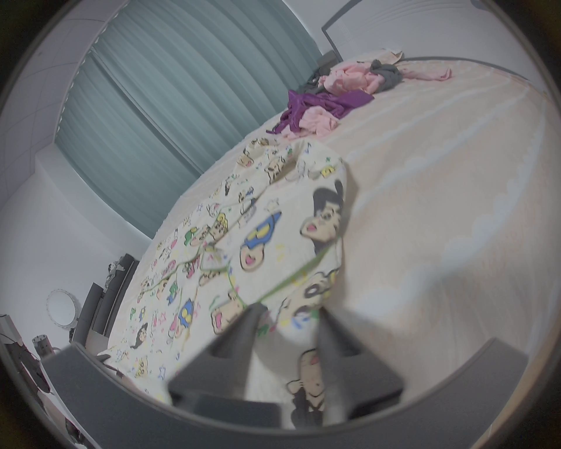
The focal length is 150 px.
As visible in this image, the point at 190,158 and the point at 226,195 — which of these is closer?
the point at 226,195

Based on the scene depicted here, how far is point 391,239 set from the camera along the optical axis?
85 mm

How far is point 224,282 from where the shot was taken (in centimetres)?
14.1

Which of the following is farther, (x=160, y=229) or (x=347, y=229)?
(x=160, y=229)

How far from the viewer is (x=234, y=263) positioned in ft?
0.43

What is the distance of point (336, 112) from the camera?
25.9cm

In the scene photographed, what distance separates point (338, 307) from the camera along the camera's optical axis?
80 millimetres

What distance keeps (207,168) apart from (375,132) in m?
1.71

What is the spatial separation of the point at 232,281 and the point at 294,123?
30.9 cm

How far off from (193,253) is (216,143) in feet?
4.95

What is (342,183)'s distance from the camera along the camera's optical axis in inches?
4.47

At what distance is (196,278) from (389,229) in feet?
0.75

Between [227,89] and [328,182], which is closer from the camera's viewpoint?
[328,182]

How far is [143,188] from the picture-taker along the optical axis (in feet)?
4.87

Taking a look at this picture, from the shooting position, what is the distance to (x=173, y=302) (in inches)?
7.29

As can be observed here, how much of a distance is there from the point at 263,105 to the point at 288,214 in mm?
1551

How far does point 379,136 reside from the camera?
158 mm

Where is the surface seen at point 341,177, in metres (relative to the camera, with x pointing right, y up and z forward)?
(0.050, 0.038, 0.115)

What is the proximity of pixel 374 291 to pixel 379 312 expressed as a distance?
12 millimetres

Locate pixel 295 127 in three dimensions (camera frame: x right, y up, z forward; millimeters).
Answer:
(32, 205, 287)

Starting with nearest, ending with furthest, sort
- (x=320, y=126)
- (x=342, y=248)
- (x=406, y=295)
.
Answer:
1. (x=406, y=295)
2. (x=342, y=248)
3. (x=320, y=126)

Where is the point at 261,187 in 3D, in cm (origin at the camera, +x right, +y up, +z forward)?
(-2.9, 5.7, 22.9)

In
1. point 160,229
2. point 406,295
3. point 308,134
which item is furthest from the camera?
point 160,229
